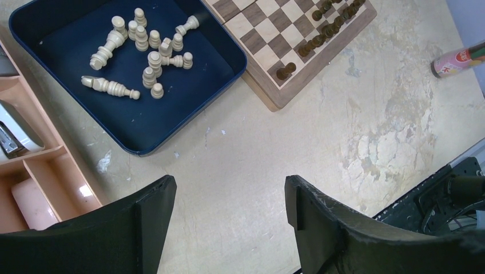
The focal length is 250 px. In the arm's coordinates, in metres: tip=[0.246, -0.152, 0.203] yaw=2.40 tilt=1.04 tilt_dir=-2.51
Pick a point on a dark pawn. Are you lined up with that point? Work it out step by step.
Dark pawn: pixel (283, 72)
Where the gripper would land if lowered vertically: (192, 182)
Offset right in the picture ≈ 0.114 m
Offset up in the picture ≈ 0.154 m
Picture right, in the arm's axes = (cos(yaw), sin(yaw)) = (cos(2.40), sin(2.40)) = (-0.737, 0.675)
Picture up, in the arm's axes = (-sin(yaw), cos(yaw)) = (-0.675, -0.737)
Move = offset right * picture right + offset up * picture up = 0.114 * (-0.737, 0.675) + 0.154 * (-0.675, -0.737) = (-0.188, -0.037) m
New position = tip + move = (0.246, -0.152) + (-0.188, -0.037) = (0.058, -0.189) m
Distance to move = sqrt((-0.188)^2 + (-0.037)^2) = 0.192 m
Lined up (within 0.02 m)? 0.192 >= 0.02, so no
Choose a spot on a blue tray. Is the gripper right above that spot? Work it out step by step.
Blue tray: pixel (59, 28)
Where the gripper would land if lowered vertically: (192, 182)
Offset right in the picture ≈ -0.168 m
Offset up in the picture ≈ 0.180 m
Picture right, in the arm's axes = (cos(yaw), sin(yaw)) = (cos(2.40), sin(2.40)) = (-0.737, 0.675)
Picture up, in the arm's axes = (-sin(yaw), cos(yaw)) = (-0.675, -0.737)
Move = offset right * picture right + offset up * picture up = -0.168 * (-0.737, 0.675) + 0.180 * (-0.675, -0.737) = (0.002, -0.246) m
New position = tip + move = (0.246, -0.152) + (0.002, -0.246) = (0.248, -0.398) m
Distance to move = sqrt(0.002^2 + (-0.246)^2) = 0.246 m
Lined up (within 0.02 m)? 0.246 >= 0.02, so no
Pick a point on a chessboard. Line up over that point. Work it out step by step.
Chessboard: pixel (271, 25)
Where the gripper would land if lowered vertically: (192, 182)
Offset right in the picture ≈ 0.102 m
Offset up in the picture ≈ 0.233 m
Picture right, in the arm's axes = (cos(yaw), sin(yaw)) = (cos(2.40), sin(2.40)) = (-0.737, 0.675)
Picture up, in the arm's axes = (-sin(yaw), cos(yaw)) = (-0.675, -0.737)
Move = offset right * picture right + offset up * picture up = 0.102 * (-0.737, 0.675) + 0.233 * (-0.675, -0.737) = (-0.232, -0.103) m
New position = tip + move = (0.246, -0.152) + (-0.232, -0.103) = (0.014, -0.255) m
Distance to move = sqrt((-0.232)^2 + (-0.103)^2) = 0.254 m
Lined up before the move (within 0.02 m)? 0.254 >= 0.02, so no
